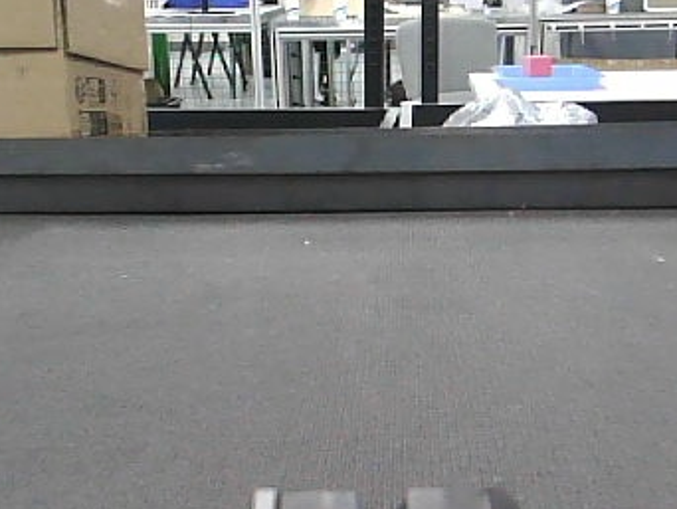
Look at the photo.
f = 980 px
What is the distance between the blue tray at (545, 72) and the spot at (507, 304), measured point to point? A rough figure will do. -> 64 in
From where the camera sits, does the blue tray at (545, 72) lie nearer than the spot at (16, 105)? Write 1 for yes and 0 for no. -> 0
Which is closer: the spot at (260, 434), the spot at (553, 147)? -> the spot at (260, 434)
